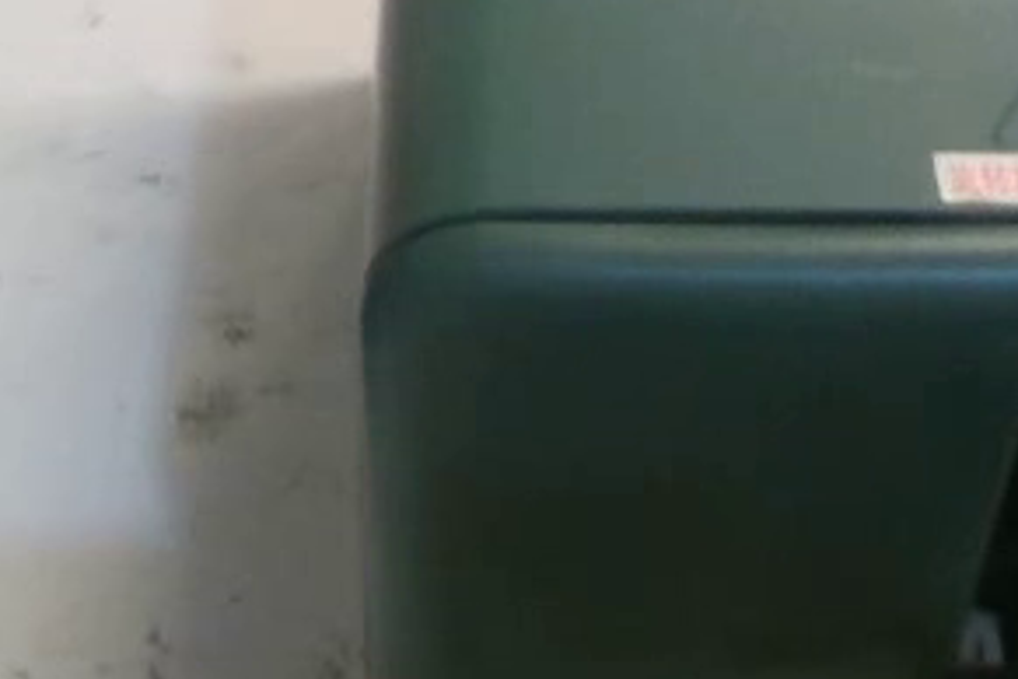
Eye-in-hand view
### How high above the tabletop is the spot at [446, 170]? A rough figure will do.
~16 cm

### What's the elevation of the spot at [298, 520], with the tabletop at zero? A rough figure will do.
~0 cm

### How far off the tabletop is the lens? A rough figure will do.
~28 cm

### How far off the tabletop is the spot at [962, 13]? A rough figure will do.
~16 cm

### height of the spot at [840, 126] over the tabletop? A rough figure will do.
~16 cm

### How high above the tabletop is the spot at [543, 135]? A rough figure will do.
~16 cm

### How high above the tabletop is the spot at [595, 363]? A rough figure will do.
~15 cm

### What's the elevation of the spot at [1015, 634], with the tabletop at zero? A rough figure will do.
~11 cm

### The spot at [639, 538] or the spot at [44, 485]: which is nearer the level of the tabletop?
the spot at [44, 485]

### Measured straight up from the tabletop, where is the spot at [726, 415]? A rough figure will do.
~14 cm

